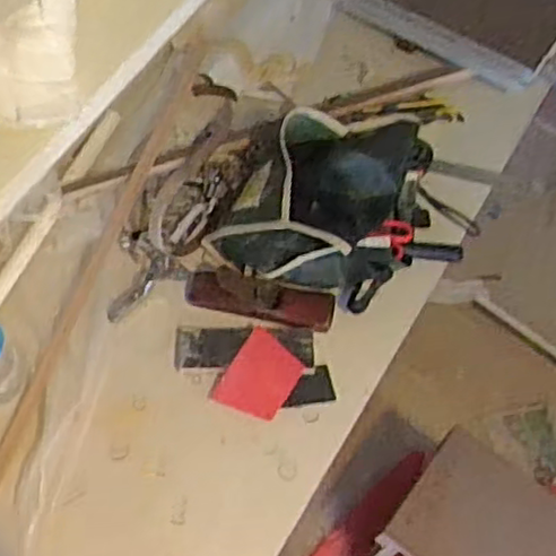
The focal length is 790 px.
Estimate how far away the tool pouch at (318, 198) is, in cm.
107.2
